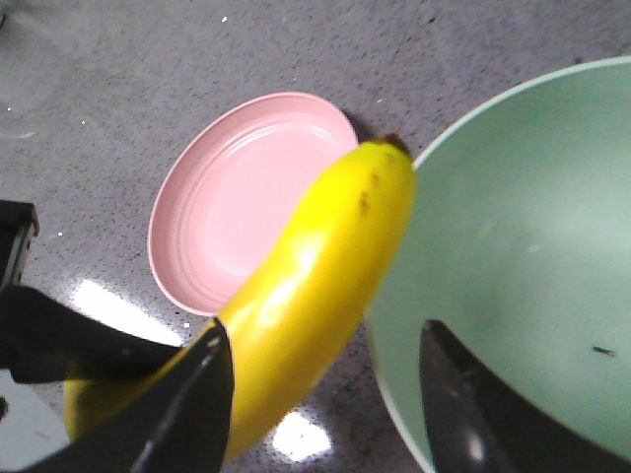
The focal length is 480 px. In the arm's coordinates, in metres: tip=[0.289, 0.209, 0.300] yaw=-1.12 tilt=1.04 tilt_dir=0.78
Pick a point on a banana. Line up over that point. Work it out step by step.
Banana: at (290, 320)
Spot straight below the gripper: (492, 455)
Offset right in the image ≈ -0.026 m
Offset up in the image ≈ 0.025 m
Image right, in the arm's axes = (cos(yaw), sin(yaw)) = (cos(-1.12), sin(-1.12)) = (0.436, -0.900)
Image up, in the arm's axes = (-sin(yaw), cos(yaw)) = (0.900, 0.436)
Move = offset right × image right + offset up × image up = -0.026 × (0.436, -0.900) + 0.025 × (0.900, 0.436) = (0.011, 0.034) m
Goal = tip + move = (0.289, 0.209) + (0.011, 0.034) = (0.300, 0.243) m
Length of the move = √(0.011² + 0.034²) = 0.036 m
Lined up to begin with (within 0.02 m)? 0.036 ≥ 0.02, so no
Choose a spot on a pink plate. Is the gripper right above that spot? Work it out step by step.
Pink plate: at (231, 191)
Spot straight below the gripper: (492, 455)
Offset right in the image ≈ -0.172 m
Offset up in the image ≈ 0.226 m
Image right, in the arm's axes = (cos(yaw), sin(yaw)) = (cos(-1.12), sin(-1.12)) = (0.436, -0.900)
Image up, in the arm's axes = (-sin(yaw), cos(yaw)) = (0.900, 0.436)
Move = offset right × image right + offset up × image up = -0.172 × (0.436, -0.900) + 0.226 × (0.900, 0.436) = (0.128, 0.253) m
Goal = tip + move = (0.289, 0.209) + (0.128, 0.253) = (0.417, 0.462) m
Length of the move = √(0.128² + 0.253²) = 0.284 m
Lined up (within 0.02 m)? 0.284 ≥ 0.02, so no
